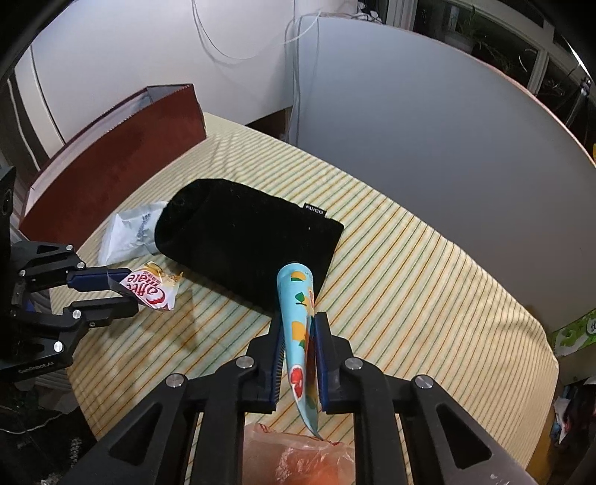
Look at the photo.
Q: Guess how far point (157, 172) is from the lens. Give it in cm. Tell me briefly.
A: The image puts point (157, 172) at a depth of 26.8 centimetres.
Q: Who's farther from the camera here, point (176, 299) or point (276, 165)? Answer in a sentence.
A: When point (176, 299) and point (276, 165) are compared by camera distance, the farther is point (276, 165).
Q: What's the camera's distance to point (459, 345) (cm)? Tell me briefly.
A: The distance between the lens and point (459, 345) is 15.3 centimetres.
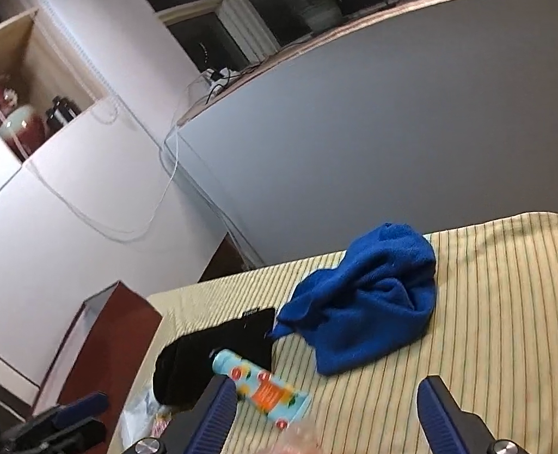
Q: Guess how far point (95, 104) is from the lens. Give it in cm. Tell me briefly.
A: The image puts point (95, 104) at a depth of 70.0 centimetres.
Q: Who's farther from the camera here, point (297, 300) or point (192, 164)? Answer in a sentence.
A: When point (297, 300) and point (192, 164) are compared by camera distance, the farther is point (192, 164).
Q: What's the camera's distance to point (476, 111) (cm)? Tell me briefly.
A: The distance between the lens and point (476, 111) is 49.2 centimetres.
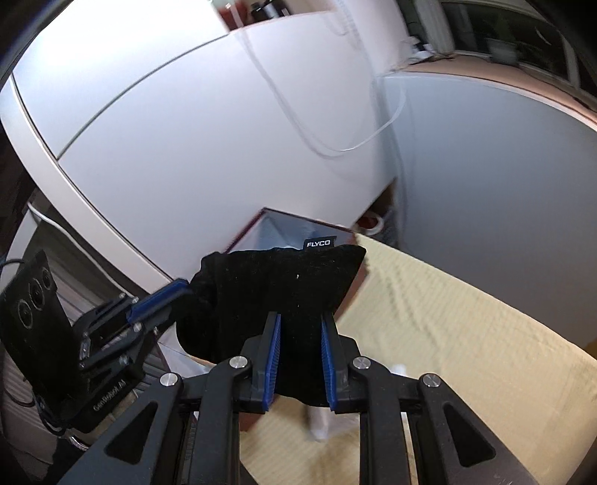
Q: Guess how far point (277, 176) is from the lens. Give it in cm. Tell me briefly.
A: The image puts point (277, 176) at a depth of 38.2 centimetres.
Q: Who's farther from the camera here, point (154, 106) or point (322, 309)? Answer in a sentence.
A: When point (154, 106) and point (322, 309) are compared by camera distance, the farther is point (154, 106).
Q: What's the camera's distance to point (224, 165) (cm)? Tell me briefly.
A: The distance between the lens and point (224, 165) is 31.5 centimetres.
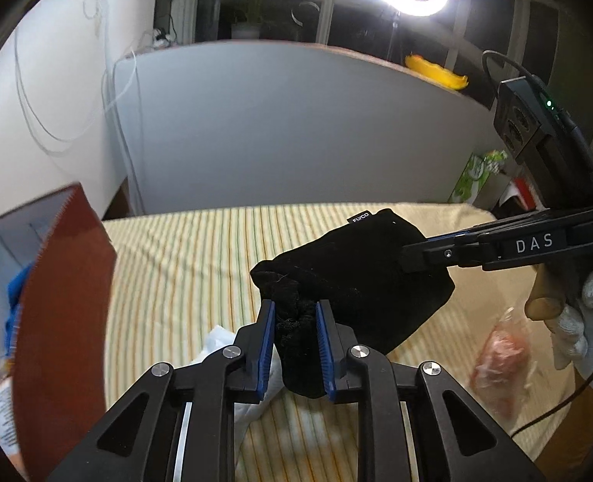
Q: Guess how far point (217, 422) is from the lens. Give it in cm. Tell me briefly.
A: The image puts point (217, 422) at a depth of 4.5 centimetres.
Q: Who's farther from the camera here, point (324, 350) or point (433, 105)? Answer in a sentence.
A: When point (324, 350) and point (433, 105) are compared by camera distance, the farther is point (433, 105).
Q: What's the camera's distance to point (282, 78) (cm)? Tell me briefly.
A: The distance between the lens and point (282, 78) is 44.2 centimetres.
